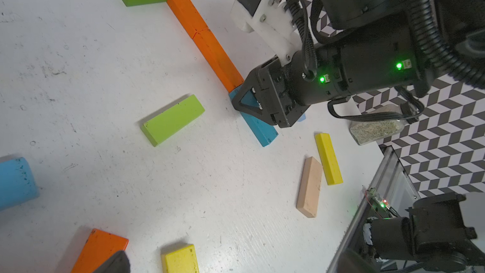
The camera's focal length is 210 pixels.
Prompt: would 3 inches of forward travel leave the gripper short of the yellow block at x=181, y=271
Response: No

Prompt: What vertical correction in the tool frame aligns the tool tip with the yellow block at x=181, y=271 in inches?
Response: Should be 4.0 inches down.

Prompt: Check whether the end effector's approach axis comes within 1 inch of the back green block at x=162, y=126.
Response: No

Prompt: The orange strip at x=103, y=244 — how far ahead of the fingertips along the approach axis in inches?
Response: 2.0 inches from the fingertips.

Prompt: How far does the plain wooden block at x=313, y=168 sit from the gripper fingertips in inches?
Response: Approximately 11.4 inches.

Prompt: Looking down the gripper's axis, how far ahead of the tips is the back green block at x=162, y=126 in inches?
Response: Around 5.9 inches to go.

Prompt: Which way must you shift to be aligned with the orange strip at x=103, y=244: left or right?
Response: Left.

